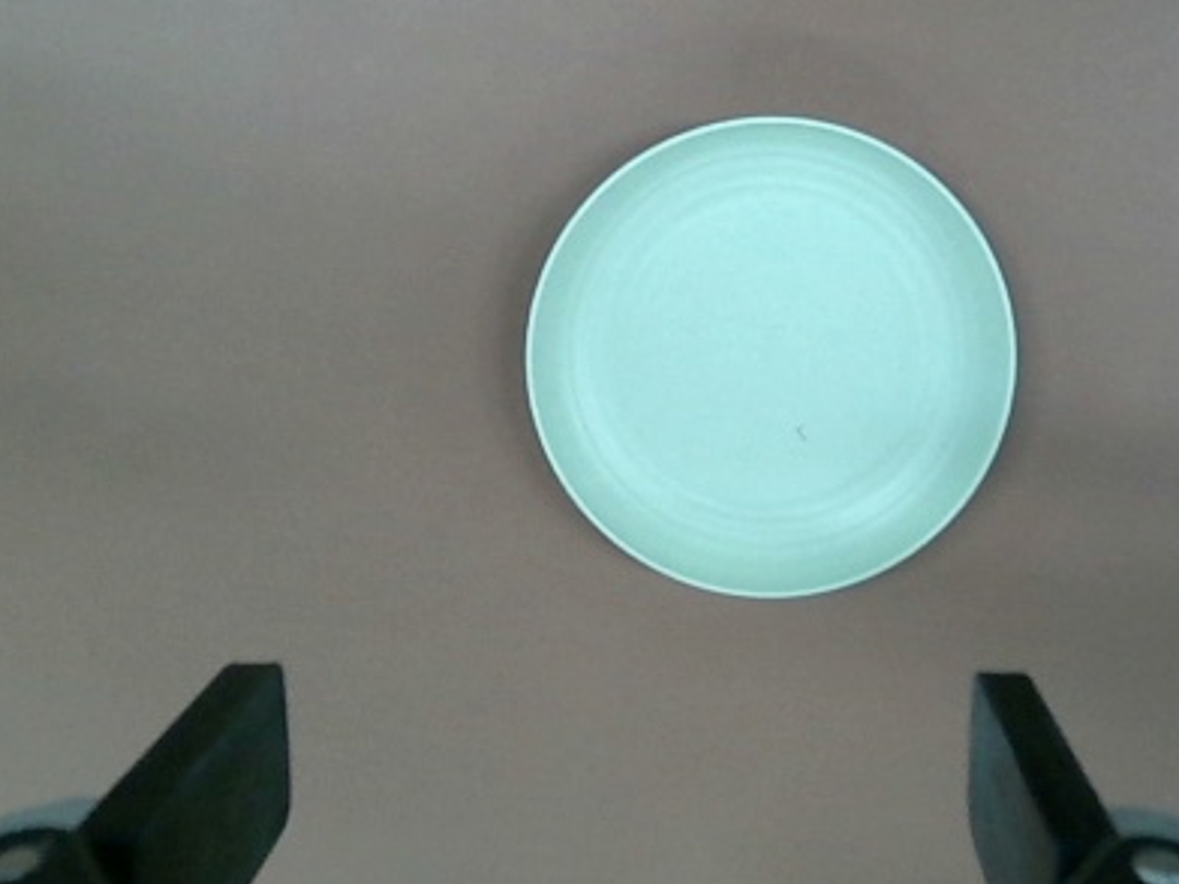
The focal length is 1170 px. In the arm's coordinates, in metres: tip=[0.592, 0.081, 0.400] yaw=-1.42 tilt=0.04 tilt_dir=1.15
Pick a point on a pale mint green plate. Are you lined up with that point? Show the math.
Pale mint green plate: pixel (774, 341)
Spot straight below the gripper: (715, 320)
Offset right in the picture ≈ 0.028 m
Offset up in the picture ≈ -0.009 m
Picture right, in the arm's axes = (cos(yaw), sin(yaw)) = (cos(-1.42), sin(-1.42)) = (0.150, -0.989)
Picture up, in the arm's axes = (-sin(yaw), cos(yaw)) = (0.989, 0.150)
Move = offset right × picture right + offset up × picture up = 0.028 × (0.150, -0.989) + (-0.009) × (0.989, 0.150) = (-0.005, -0.029) m
Goal = tip + move = (0.592, 0.081) + (-0.005, -0.029) = (0.587, 0.052) m
Length of the move = √((-0.005)² + (-0.029)²) = 0.029 m
Lined up (within 0.02 m)? 0.029 ≥ 0.02, so no
